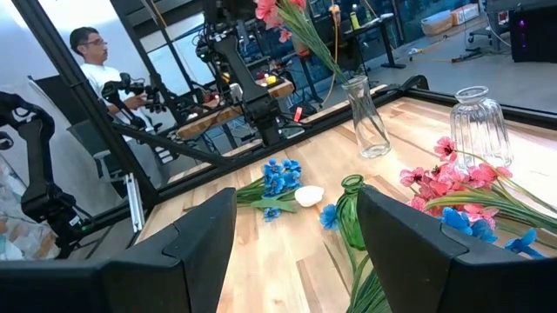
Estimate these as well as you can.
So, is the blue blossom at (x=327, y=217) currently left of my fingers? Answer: nope
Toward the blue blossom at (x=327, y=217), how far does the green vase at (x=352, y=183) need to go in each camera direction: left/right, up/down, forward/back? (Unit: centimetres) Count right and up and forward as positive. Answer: -2.4, -4.6, 2.7
